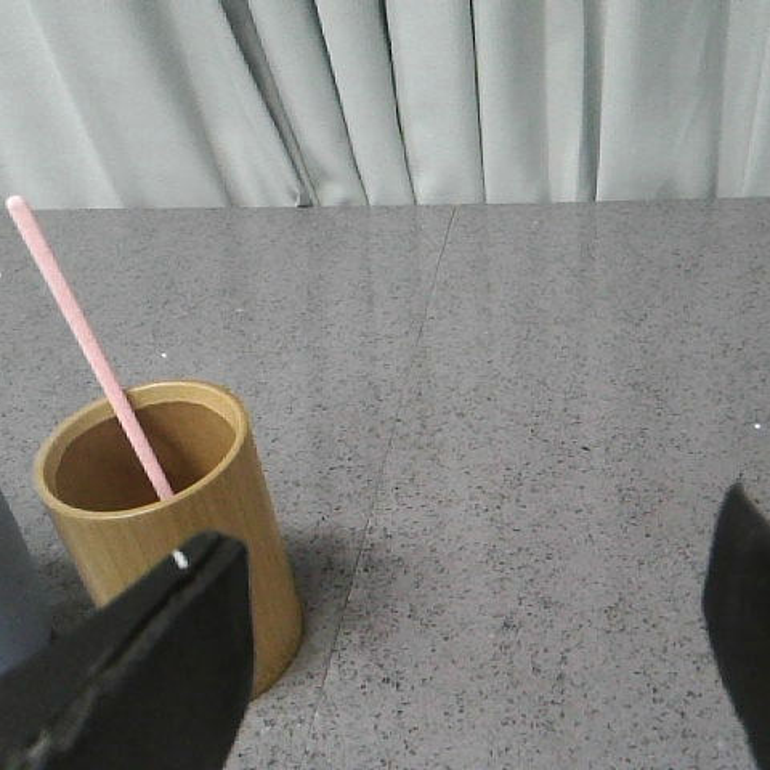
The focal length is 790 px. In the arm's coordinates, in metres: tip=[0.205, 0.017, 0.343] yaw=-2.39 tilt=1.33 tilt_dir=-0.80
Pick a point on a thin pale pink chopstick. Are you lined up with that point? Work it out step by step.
Thin pale pink chopstick: at (97, 355)
Where the gripper would land if lowered straight down: below the image
Gap right in the image ≈ -0.159 m
Gap up in the image ≈ 0.194 m
Image right, in the arm's axes = (cos(yaw), sin(yaw)) = (cos(-2.39), sin(-2.39)) = (-0.731, -0.683)
Image up, in the arm's axes = (-sin(yaw), cos(yaw)) = (0.683, -0.731)
Move = gap right · image right + gap up · image up = -0.159 · (-0.731, -0.683) + 0.194 · (0.683, -0.731) = (0.249, -0.033) m
Target = tip + move = (0.205, 0.017) + (0.249, -0.033) = (0.454, -0.016) m
Length of the move = √(0.249² + (-0.033)²) = 0.251 m
Lined up (within 0.02 m)? 0.251 ≥ 0.02, so no
